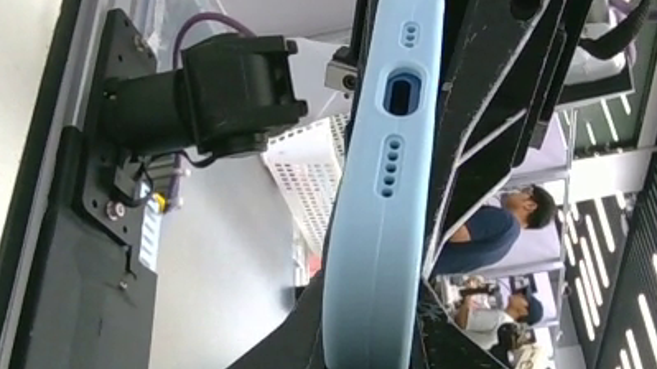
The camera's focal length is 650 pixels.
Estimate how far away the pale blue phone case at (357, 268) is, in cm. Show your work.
Real span ≈ 1.3 cm
Edge pixels: (324, 265), (419, 275)
Span in the image = √((419 - 324)² + (275 - 265)²) = 96 px
Depth = focal length · real span / span in the image = 650 · 1.3 / 96 = 8.8 cm
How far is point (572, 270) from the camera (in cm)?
485.8
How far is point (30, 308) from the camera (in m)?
0.39
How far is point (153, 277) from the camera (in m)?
0.53
